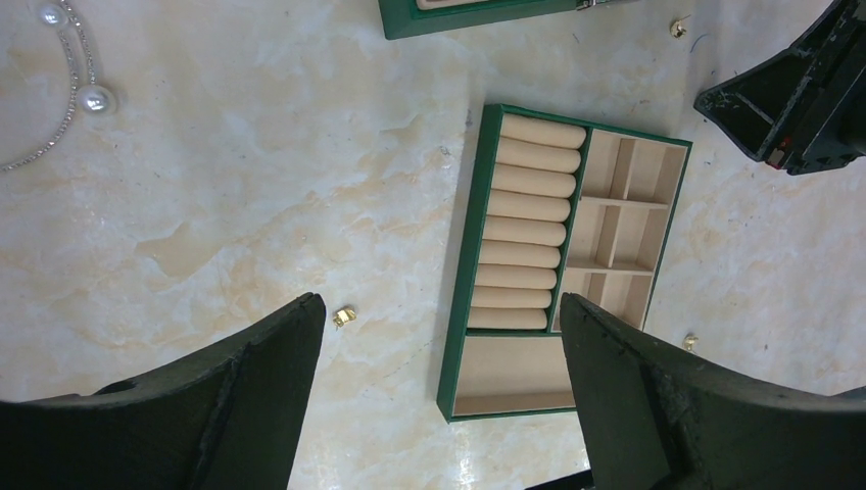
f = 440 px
- finger-to-small white pearl located at (97,101) gap: 20 centimeters
- the green box located at (618,225) horizontal side vs hand: right
- forward gap from the fingertips along the approach axis to the green box located at (618,225): 14 centimeters
